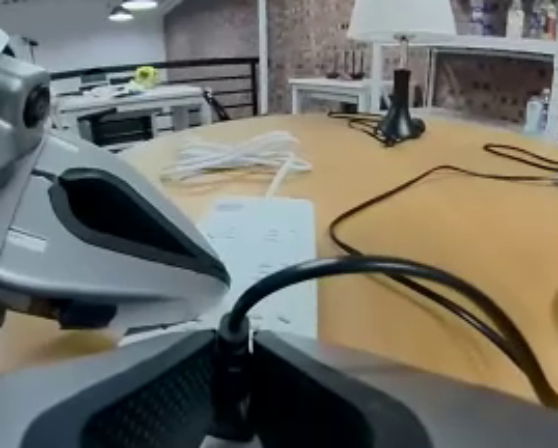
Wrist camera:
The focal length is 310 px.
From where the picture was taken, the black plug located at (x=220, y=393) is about 0.109 metres away.
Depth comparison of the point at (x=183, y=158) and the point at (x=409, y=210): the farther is the point at (x=183, y=158).
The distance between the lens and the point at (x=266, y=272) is 0.177 metres.
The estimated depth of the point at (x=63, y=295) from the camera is 0.086 metres.
